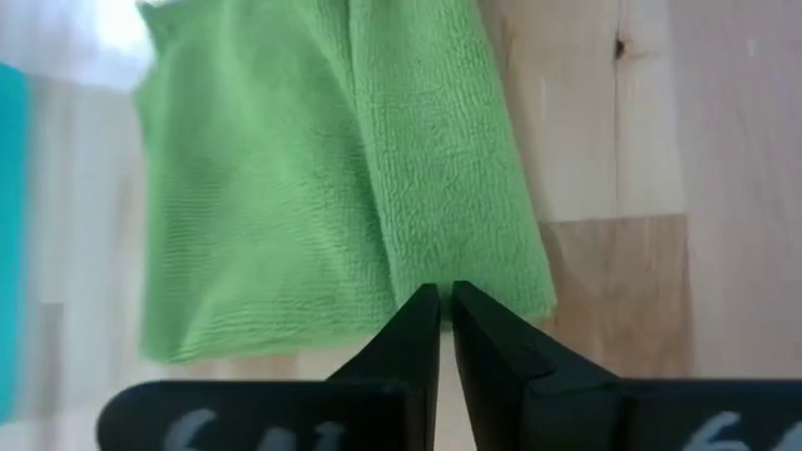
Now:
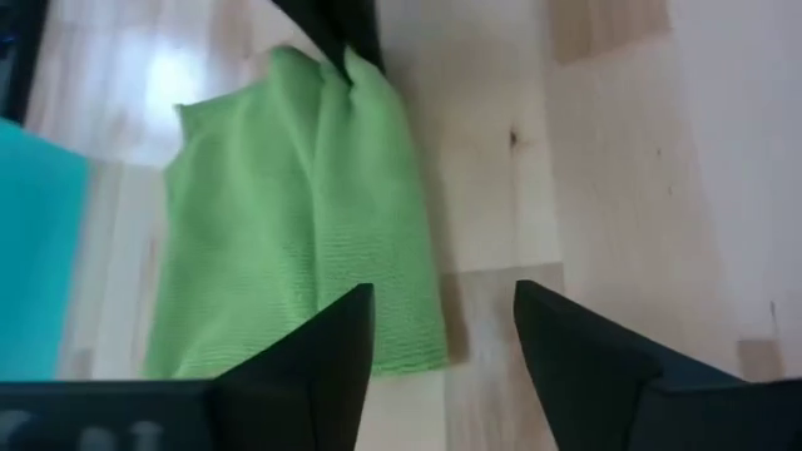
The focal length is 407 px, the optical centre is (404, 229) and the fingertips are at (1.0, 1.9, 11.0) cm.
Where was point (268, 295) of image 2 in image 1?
[298, 238]
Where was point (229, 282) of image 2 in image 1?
[241, 226]
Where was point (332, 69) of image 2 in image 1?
out of view
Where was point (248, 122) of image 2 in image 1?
[242, 20]
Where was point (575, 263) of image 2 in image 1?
[702, 214]
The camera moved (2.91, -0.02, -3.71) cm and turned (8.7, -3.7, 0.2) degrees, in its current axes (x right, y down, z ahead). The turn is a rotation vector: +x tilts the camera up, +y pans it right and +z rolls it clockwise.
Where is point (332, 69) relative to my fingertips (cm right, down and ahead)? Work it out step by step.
Same point in image 1: out of view, so can't triangulate
Depth by eye ≈ 19.5 cm
Right of the camera = (x - centre x) × depth / focal length = (332 - 404) × 19.5 / 407 = -3.4 cm
Down from the camera = (y - centre y) × depth / focal length = (69 - 229) × 19.5 / 407 = -7.7 cm
Offset = (right, down, depth) - fingertips = (-3.4, -7.7, 19.5) - (1.0, 1.9, 11.0) = (-4.4, -9.6, 8.5) cm
Would the fingertips close on that exact spot? no
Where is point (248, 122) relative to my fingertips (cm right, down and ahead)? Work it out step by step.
Same point in image 1: (242, 20)
Lens distortion: small
Without the rotation = (242, 20) rotated by (-8.7, 3.7, -0.2) degrees = (280, 97)
Disparity in x = 280 - 248 = 32 px
Pixels from centre = 280 - 404 = -124 px
Depth = (focal length × move right - pixels from centre × move ahead) / disparity = (407 × 2.91 - (-124) × (-3.71)) / 32 = (1184.37 - 460.04) / 32 = 724.33 / 32 = 22.6 cm
Right of the camera = (x - centre x) × depth / focal length = (248 - 404) × 22.6 / 407 = -8.7 cm
Down from the camera = (y - centre y) × depth / focal length = (122 - 229) × 22.6 / 407 = -5.9 cm
Offset = (right, down, depth) - fingertips = (-8.7, -5.9, 22.6) - (1.0, 1.9, 11.0) = (-9.7, -7.8, 11.6) cm
Would the fingertips close on that exact spot? no
